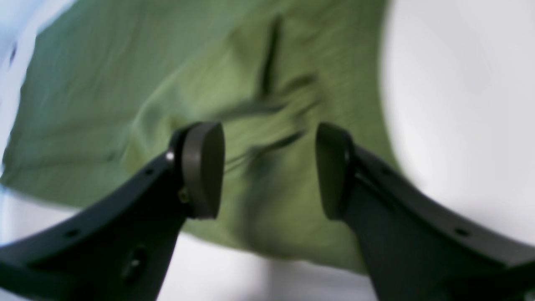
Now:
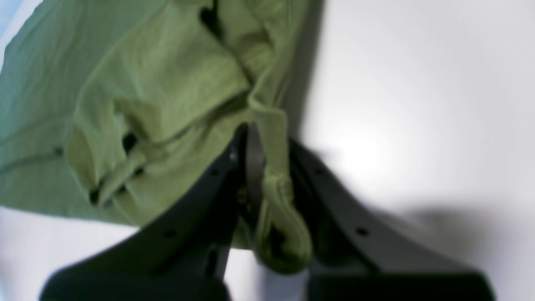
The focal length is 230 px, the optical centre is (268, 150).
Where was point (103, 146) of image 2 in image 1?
hidden
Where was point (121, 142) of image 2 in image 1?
hidden
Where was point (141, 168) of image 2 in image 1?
hidden
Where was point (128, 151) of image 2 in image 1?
hidden
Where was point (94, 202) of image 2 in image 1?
hidden
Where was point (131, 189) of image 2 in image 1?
hidden
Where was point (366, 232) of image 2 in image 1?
on the gripper
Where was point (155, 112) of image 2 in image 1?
hidden
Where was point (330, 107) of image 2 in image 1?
hidden
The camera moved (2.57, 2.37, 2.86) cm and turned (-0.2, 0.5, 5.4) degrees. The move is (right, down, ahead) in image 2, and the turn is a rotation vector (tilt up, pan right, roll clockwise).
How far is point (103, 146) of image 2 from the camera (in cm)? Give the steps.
Match in image 1: hidden, so can't triangulate
Estimated depth ≈ 16.6 cm
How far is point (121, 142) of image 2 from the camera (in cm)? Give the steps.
Match in image 1: hidden, so can't triangulate
Estimated depth ≈ 15.2 cm
